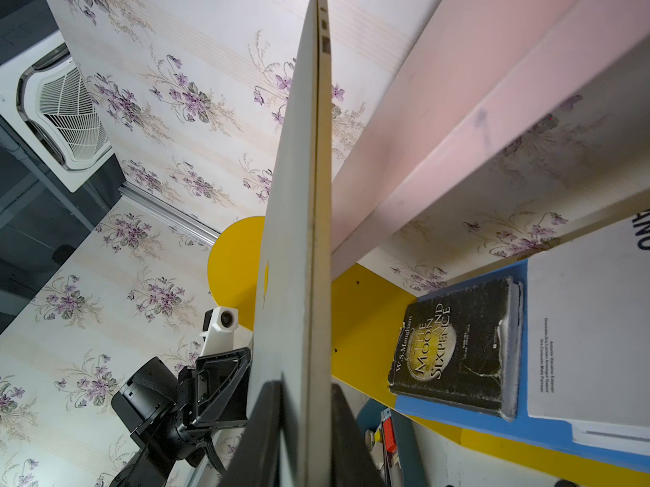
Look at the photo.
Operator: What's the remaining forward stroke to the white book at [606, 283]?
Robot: about 0.122 m
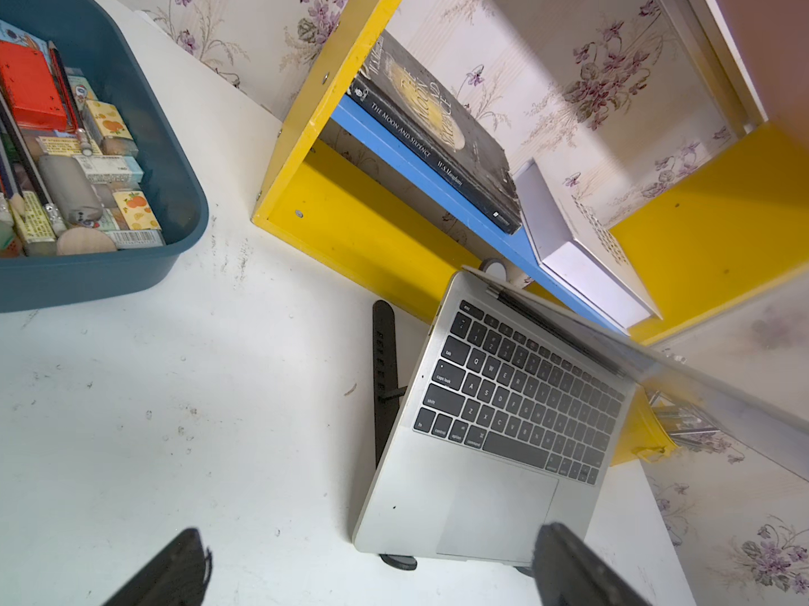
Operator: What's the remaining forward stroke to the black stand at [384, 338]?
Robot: about 0.308 m
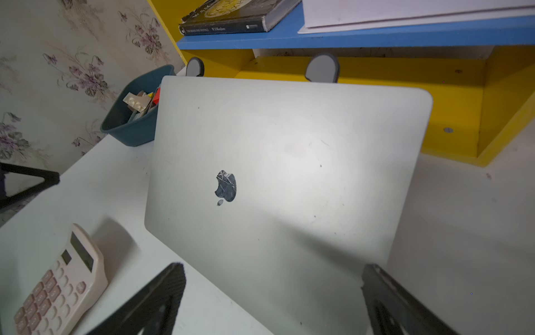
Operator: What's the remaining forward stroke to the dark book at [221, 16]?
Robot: about 0.316 m
